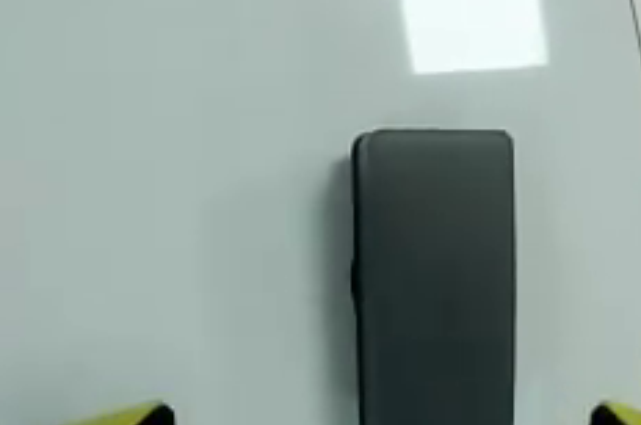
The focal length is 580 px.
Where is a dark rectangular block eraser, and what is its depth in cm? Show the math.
Pixel: (429, 189)
Edges: (355, 301), (515, 298)
Apparent span = sqrt((515 - 355)^2 + (301 - 298)^2) = 160 px
True span ≈ 5.1 cm
Depth = focal length * true span / apparent span = 580 * 5.1 / 160 = 18.5 cm
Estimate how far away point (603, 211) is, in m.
0.224
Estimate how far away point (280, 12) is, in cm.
20.9
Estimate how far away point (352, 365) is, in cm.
20.9
